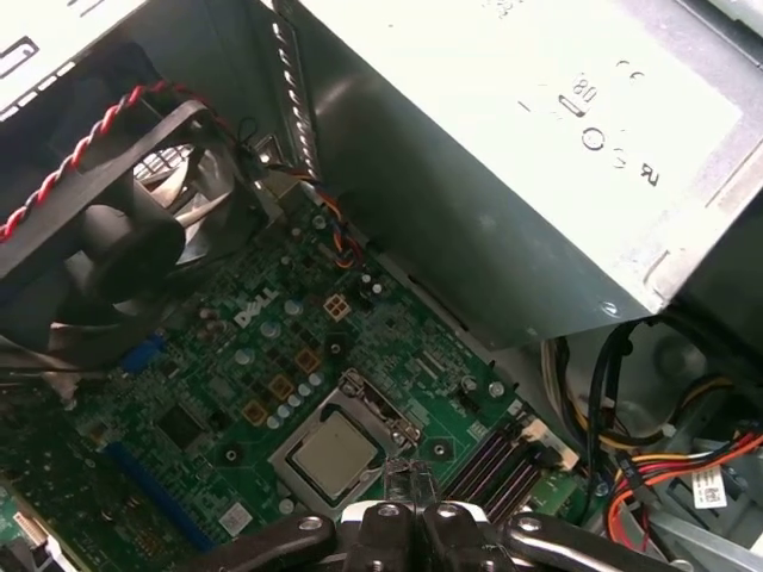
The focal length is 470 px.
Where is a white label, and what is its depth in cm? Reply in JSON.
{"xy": [708, 487], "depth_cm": 21.0}
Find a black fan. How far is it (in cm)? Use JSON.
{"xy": [128, 229], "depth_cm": 14.3}
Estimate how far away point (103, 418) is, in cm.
24.0
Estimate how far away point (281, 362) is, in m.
0.25
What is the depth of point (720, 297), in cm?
24.6
